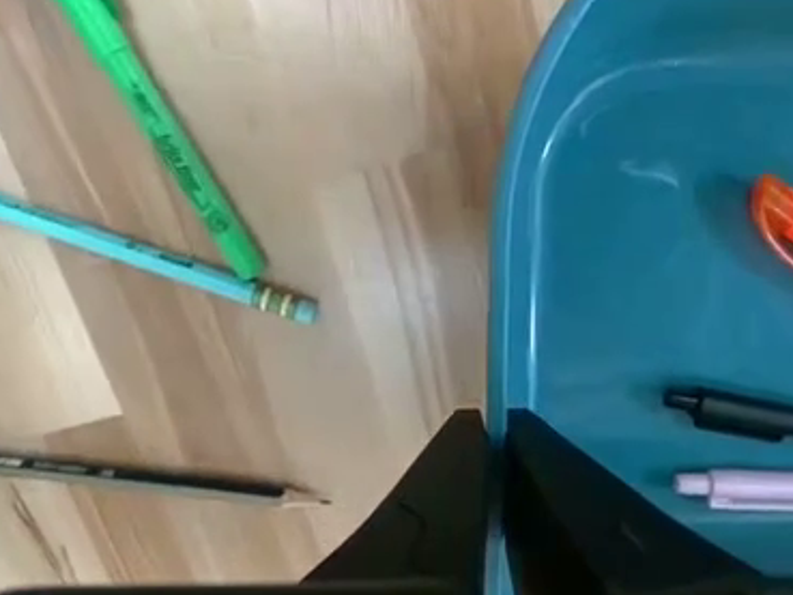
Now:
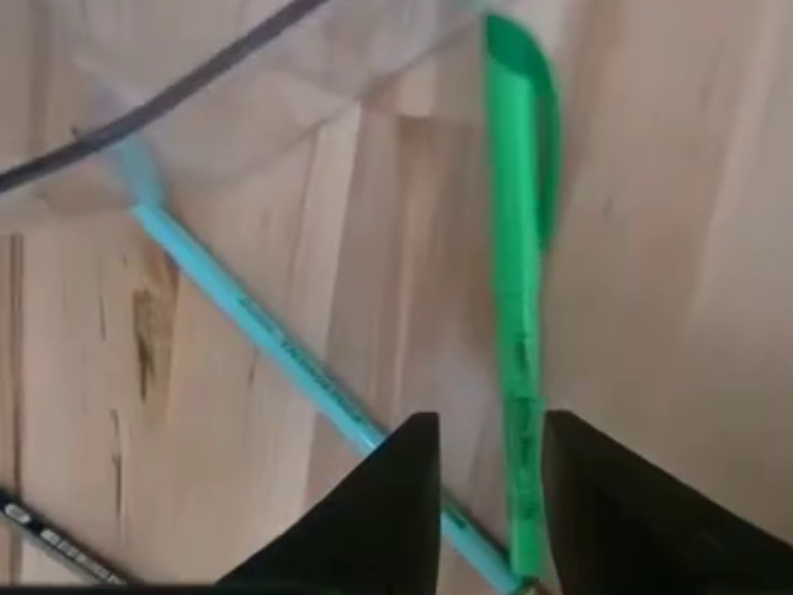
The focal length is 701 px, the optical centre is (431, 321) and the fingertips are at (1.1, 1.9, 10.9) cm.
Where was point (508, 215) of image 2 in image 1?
out of view
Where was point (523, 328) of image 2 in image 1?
[131, 79]
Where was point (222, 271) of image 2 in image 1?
out of view
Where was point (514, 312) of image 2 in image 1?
[119, 70]
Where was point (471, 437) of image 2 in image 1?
[164, 197]
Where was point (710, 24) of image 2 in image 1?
out of view
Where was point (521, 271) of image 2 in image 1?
[97, 33]
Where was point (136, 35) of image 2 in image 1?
out of view
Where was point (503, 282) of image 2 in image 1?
[97, 51]
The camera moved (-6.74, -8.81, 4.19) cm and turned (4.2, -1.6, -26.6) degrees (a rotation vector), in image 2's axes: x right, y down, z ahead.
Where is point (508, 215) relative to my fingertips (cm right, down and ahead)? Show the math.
Same point in image 1: out of view, so can't triangulate
Estimated depth ≈ 16.7 cm
Right of the camera = (x - centre x) × depth / focal length = (508 - 431) × 16.7 / 701 = 1.8 cm
Down from the camera = (y - centre y) × depth / focal length = (215 - 321) × 16.7 / 701 = -2.5 cm
Offset = (right, down, depth) - fingertips = (1.8, -2.5, 16.7) - (1.1, 1.9, 10.9) = (0.7, -4.4, 5.8) cm
Between the fingers? no
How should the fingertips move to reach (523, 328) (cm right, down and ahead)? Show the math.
Same point in image 1: (131, 79)
Lens distortion: small
Corrected for the turn = (131, 79) rotated by (-4.2, 1.6, 26.6) degrees = (284, 36)
Parallax in y = 36 - 328 = -292 px
Pixels from centre = 36 - 321 = -285 px
Depth = (focal length × move down - pixels from centre × move ahead) / parallax = (701 × (-8.81) - (-285) × 4.19) / (-292) = (-6175.81 - (-1194.15)) / (-292) = -4981.66 / (-292) = 17.1 cm
Right of the camera = (x - centre x) × depth / focal length = (523 - 431) × 17.1 / 701 = 2.2 cm
Down from the camera = (y - centre y) × depth / focal length = (328 - 321) × 17.1 / 701 = 0.2 cm
Offset = (right, down, depth) - fingertips = (2.2, 0.2, 17.1) - (1.1, 1.9, 10.9) = (1.1, -1.7, 6.2) cm
Between the fingers? no
